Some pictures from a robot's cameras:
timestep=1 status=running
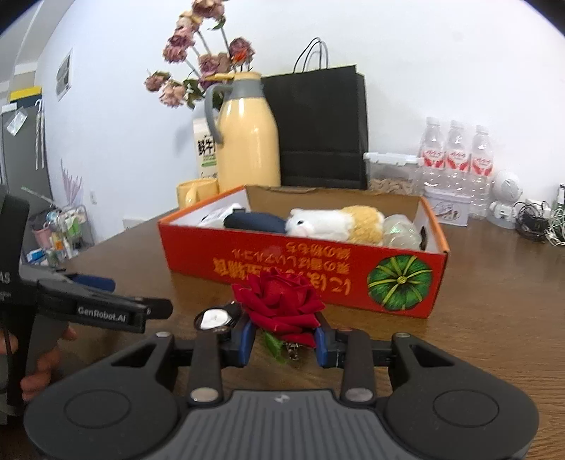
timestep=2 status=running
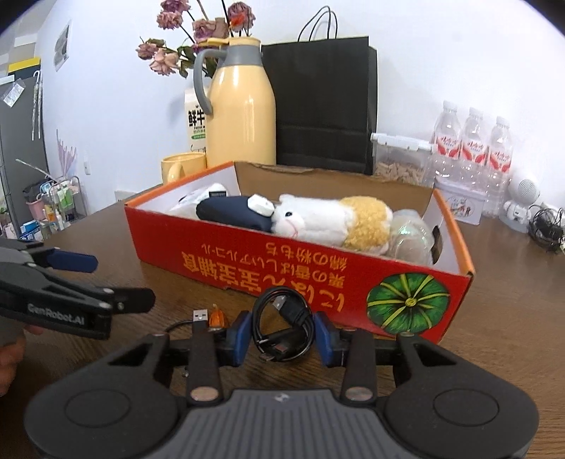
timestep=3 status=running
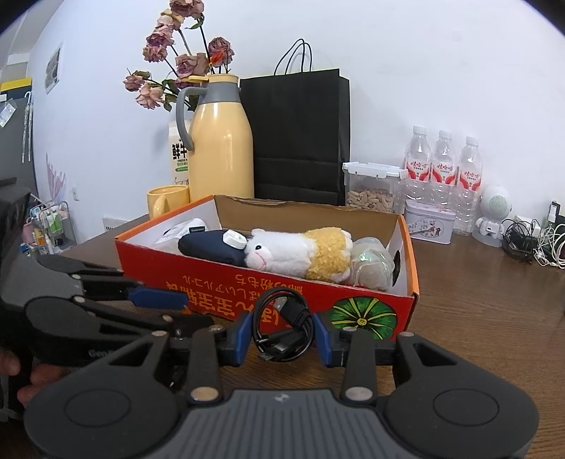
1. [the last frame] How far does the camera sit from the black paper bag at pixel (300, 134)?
It's roughly 52.0 cm from the lens.
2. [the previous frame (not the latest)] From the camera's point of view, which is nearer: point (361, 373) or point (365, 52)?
Point (361, 373) is the nearer one.
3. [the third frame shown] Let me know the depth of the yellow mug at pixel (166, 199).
About 48.4 cm from the camera.
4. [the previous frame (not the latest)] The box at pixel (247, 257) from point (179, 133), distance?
That's roughly 81.3 cm.
